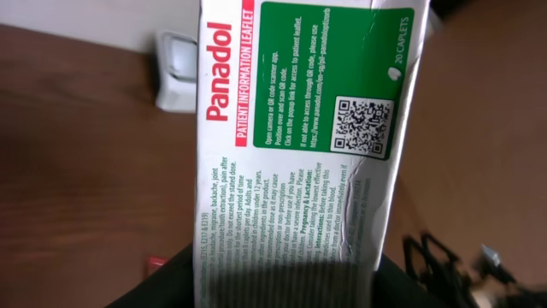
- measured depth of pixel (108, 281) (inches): 13
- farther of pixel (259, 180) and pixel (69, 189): pixel (69, 189)
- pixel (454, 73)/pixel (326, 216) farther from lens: pixel (454, 73)
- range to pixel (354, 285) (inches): 3
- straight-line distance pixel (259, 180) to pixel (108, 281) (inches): 14
